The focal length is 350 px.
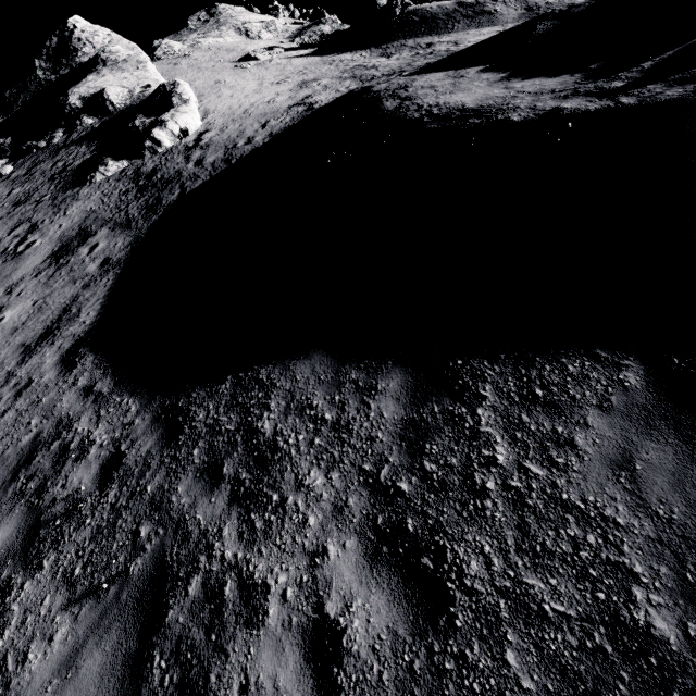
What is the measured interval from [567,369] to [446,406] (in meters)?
1.42

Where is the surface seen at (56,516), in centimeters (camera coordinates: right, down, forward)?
(-408, 235, 486)

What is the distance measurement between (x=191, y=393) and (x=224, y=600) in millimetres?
3187

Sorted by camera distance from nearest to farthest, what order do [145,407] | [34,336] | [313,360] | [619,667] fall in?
[619,667]
[313,360]
[145,407]
[34,336]

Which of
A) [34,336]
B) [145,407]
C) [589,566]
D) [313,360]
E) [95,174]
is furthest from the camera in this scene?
[95,174]

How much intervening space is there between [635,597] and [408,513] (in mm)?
1835

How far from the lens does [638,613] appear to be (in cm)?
262

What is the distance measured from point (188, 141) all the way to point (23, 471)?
63.8 ft

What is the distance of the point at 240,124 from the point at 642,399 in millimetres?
21981

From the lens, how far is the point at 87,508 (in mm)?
4812

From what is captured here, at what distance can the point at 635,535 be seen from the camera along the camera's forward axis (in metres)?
2.91

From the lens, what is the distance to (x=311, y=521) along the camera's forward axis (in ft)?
12.3

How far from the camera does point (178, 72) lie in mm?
32781

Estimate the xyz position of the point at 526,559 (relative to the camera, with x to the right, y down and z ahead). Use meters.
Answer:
(1.56, 1.84, 3.03)

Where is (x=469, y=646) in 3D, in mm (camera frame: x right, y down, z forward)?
(974, 2398, 2795)

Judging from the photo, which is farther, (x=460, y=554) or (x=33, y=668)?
(x=33, y=668)

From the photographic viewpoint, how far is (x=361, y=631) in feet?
10.0

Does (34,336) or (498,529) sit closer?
(498,529)

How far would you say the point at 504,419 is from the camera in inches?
152

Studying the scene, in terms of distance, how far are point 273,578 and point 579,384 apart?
3830mm

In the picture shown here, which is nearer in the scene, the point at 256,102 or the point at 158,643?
the point at 158,643

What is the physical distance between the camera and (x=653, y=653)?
8.14ft

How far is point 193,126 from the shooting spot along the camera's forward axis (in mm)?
20141
